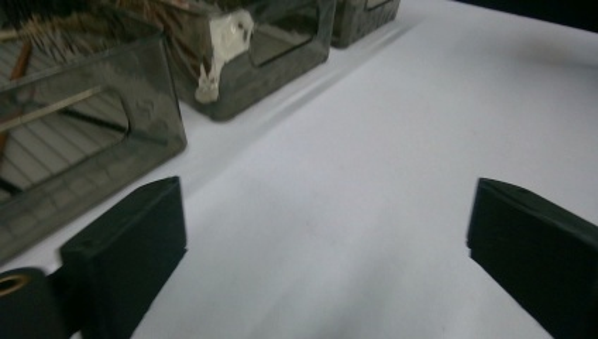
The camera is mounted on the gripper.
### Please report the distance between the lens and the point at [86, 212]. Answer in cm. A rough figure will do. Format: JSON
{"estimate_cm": 16}

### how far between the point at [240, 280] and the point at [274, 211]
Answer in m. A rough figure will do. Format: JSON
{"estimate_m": 0.04}

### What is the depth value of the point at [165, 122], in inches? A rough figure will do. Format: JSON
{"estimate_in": 7}

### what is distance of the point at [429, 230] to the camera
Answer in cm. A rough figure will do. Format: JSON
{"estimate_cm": 17}

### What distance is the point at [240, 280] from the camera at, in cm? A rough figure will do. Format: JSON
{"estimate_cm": 15}

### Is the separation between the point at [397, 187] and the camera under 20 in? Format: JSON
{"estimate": true}

